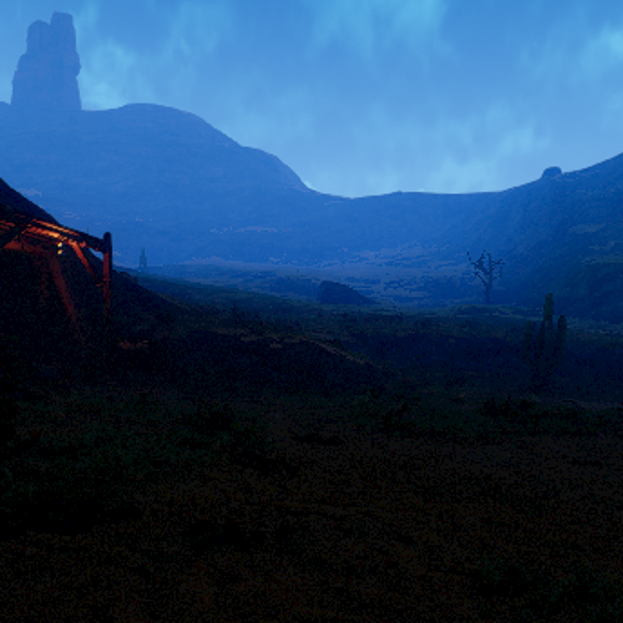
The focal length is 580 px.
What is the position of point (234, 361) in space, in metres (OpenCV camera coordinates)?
(-2.67, 1.77, 19.82)

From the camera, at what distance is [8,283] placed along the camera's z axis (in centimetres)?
2068

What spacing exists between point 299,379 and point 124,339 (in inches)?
240

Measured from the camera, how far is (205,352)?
66.3ft

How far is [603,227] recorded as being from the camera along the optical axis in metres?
74.8

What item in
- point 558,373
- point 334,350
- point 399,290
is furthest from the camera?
point 399,290

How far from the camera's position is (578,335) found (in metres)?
36.8

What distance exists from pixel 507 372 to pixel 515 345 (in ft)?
9.73

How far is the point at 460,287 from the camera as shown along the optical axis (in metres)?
77.7

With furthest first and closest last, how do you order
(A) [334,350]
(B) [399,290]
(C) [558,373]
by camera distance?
(B) [399,290]
(C) [558,373]
(A) [334,350]

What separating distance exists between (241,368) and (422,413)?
8.88 meters

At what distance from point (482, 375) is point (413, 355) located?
3618 millimetres

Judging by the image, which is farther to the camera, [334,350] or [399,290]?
[399,290]

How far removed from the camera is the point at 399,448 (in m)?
6.79

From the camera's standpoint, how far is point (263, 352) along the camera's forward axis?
2047cm

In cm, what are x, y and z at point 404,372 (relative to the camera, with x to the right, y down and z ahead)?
(431, 291, 2712)

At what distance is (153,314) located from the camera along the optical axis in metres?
24.0

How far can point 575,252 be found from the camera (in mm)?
70688

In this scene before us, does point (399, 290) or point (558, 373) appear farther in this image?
point (399, 290)

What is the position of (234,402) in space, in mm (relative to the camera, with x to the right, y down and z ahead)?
(-1986, 2374, 14609)

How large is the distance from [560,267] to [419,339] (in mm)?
41609

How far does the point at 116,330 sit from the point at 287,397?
835 cm
